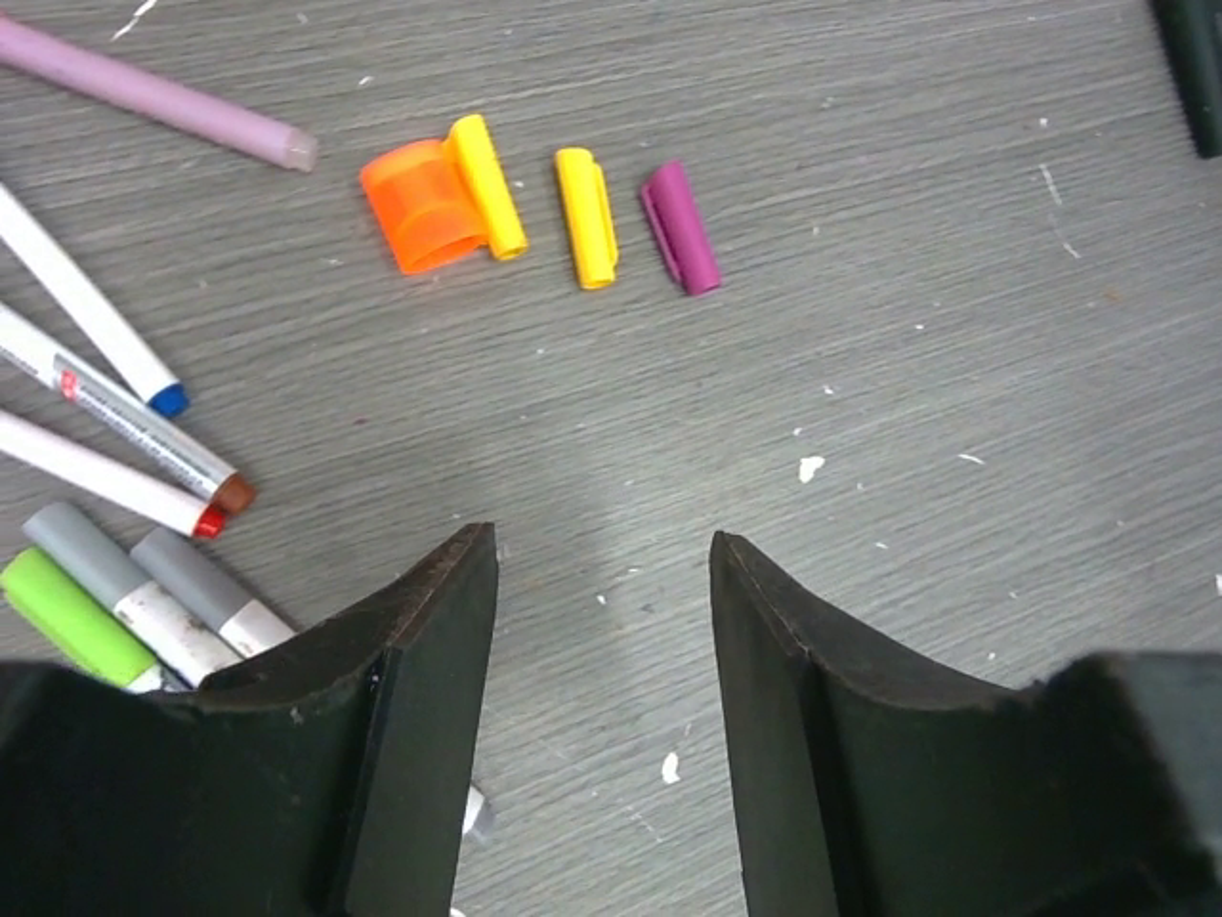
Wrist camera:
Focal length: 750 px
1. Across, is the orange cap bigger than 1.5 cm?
Yes
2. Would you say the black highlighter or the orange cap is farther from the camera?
The black highlighter
